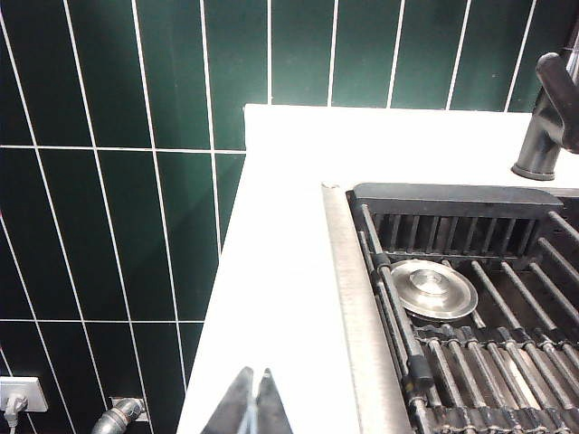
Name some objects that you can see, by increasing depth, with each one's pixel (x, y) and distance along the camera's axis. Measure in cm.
- metal dish rack: [512, 365], 32.5 cm
- round metal lid: [426, 288], 37.8 cm
- black faucet: [554, 126], 43.3 cm
- white wall socket: [30, 388], 74.5 cm

